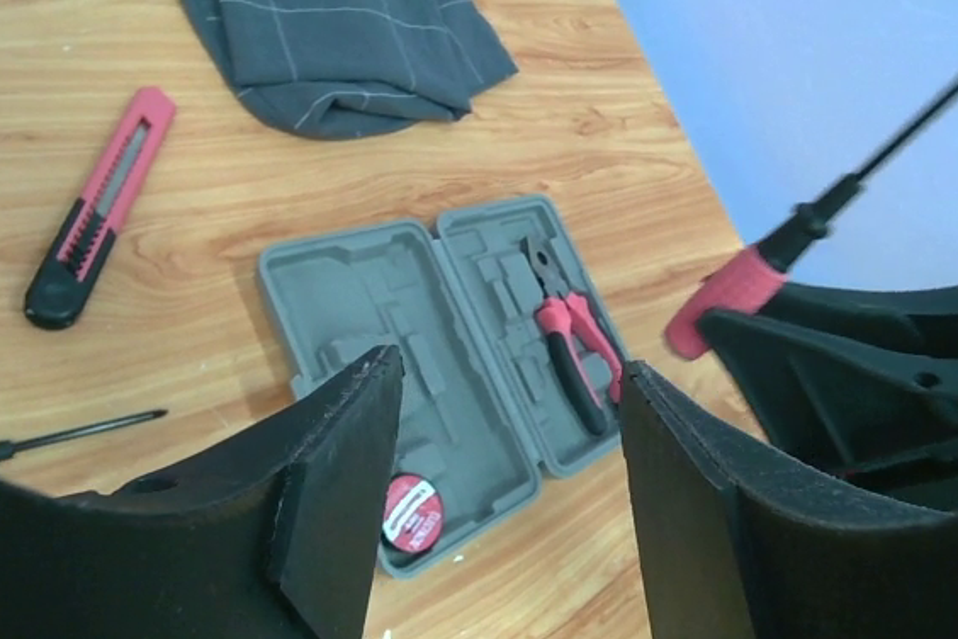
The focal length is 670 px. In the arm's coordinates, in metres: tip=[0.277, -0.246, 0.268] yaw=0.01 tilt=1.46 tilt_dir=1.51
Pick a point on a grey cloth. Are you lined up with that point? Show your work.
Grey cloth: at (333, 22)
Going straight down, the gripper lands at: (226, 545)
Offset right in the picture: about -0.021 m (as if seen from straight overhead; perspective puts the point's pixel right of the landing spot)
Offset up in the picture: about 0.348 m
Picture right, in the arm's axes = (cos(yaw), sin(yaw)) = (cos(0.01), sin(0.01)) = (1.000, 0.010)
Picture up, in the arm's axes = (-sin(yaw), cos(yaw)) = (-0.010, 1.000)
Move = offset right * picture right + offset up * picture up = -0.021 * (1.000, 0.010) + 0.348 * (-0.010, 1.000) = (-0.024, 0.348) m
New position = tip + move = (0.277, -0.246) + (-0.024, 0.348) = (0.253, 0.102) m
Distance to move = sqrt((-0.024)^2 + 0.348^2) = 0.349 m
Lined up (within 0.02 m)? 0.349 >= 0.02, so no
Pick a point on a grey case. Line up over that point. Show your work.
Grey case: at (454, 294)
Going straight down, the gripper lands at: (226, 545)
Offset right in the picture: about 0.102 m
Offset up in the picture: about 0.170 m
Picture right, in the arm's axes = (cos(yaw), sin(yaw)) = (cos(0.01), sin(0.01)) = (1.000, 0.010)
Picture up, in the arm's axes = (-sin(yaw), cos(yaw)) = (-0.010, 1.000)
Move = offset right * picture right + offset up * picture up = 0.102 * (1.000, 0.010) + 0.170 * (-0.010, 1.000) = (0.100, 0.171) m
New position = tip + move = (0.277, -0.246) + (0.100, 0.171) = (0.377, -0.075) m
Distance to move = sqrt(0.100^2 + 0.171^2) = 0.198 m
Lined up to begin with (within 0.02 m)? 0.198 >= 0.02, so no
